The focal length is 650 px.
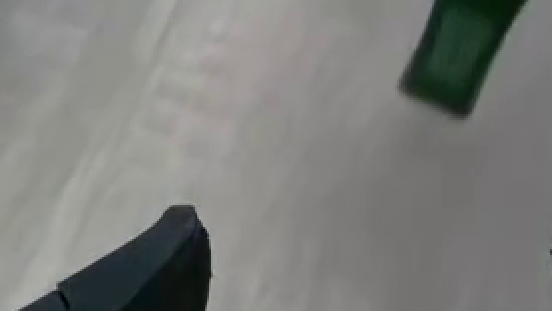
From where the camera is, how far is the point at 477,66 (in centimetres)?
22.8

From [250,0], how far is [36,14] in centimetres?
10.3

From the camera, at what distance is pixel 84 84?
30.4cm

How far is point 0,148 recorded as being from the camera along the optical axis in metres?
0.290

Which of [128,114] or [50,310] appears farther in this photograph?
[128,114]

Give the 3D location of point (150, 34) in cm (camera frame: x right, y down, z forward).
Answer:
(-6.1, -5.9, 31.7)

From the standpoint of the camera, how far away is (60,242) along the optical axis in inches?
10.94

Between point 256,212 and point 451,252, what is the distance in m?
0.091

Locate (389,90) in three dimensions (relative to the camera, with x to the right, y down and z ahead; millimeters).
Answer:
(57, -32, 319)

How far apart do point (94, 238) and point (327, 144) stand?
0.366 ft

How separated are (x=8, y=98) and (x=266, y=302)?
147 millimetres

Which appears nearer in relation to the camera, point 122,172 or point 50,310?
point 50,310

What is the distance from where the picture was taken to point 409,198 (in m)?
0.299

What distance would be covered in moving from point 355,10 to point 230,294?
0.519 ft

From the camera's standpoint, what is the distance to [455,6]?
21.5 cm

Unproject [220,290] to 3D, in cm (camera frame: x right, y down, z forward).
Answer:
(-2.3, 5.6, 27.7)

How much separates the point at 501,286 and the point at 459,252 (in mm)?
24

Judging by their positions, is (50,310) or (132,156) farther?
(132,156)

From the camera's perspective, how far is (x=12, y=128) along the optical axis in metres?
0.294

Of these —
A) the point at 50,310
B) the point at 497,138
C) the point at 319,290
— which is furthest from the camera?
the point at 497,138

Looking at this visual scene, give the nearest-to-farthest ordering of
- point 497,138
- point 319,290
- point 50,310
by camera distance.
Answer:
1. point 50,310
2. point 319,290
3. point 497,138

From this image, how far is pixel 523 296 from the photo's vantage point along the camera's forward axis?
28.7 cm

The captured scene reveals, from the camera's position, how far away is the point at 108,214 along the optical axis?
28.4 centimetres
